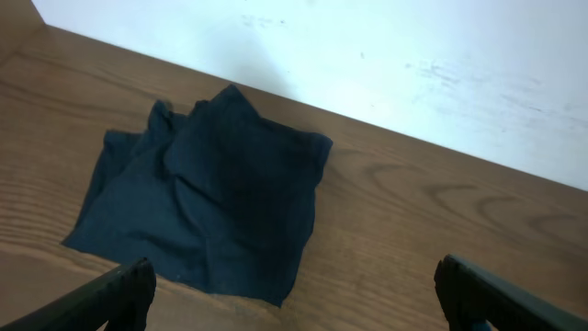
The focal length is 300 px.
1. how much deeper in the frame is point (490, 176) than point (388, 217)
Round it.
Approximately 8 centimeters.
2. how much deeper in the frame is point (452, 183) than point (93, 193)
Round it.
Approximately 13 centimeters.
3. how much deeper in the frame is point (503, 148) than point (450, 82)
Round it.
Approximately 9 centimeters.
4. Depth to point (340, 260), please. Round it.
Approximately 42 centimeters.
